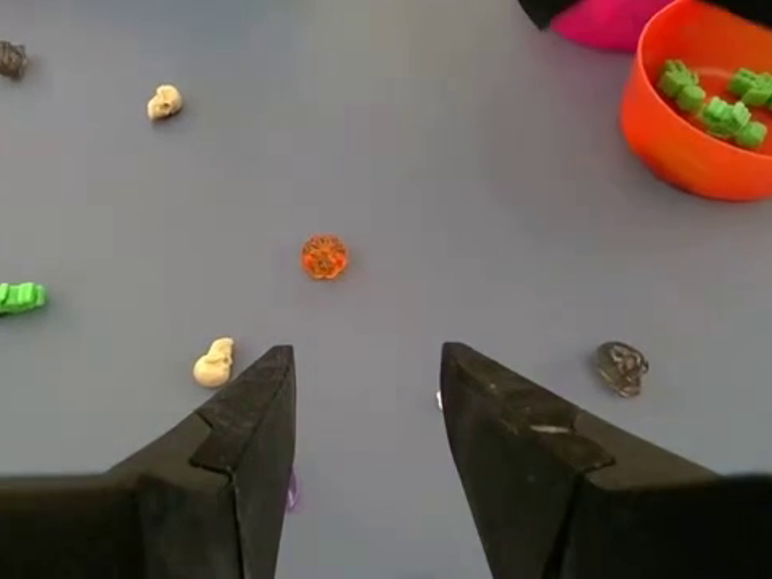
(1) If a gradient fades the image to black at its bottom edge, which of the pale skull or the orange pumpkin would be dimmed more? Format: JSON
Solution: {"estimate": "the pale skull"}
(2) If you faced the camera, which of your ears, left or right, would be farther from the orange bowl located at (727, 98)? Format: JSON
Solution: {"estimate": "right"}
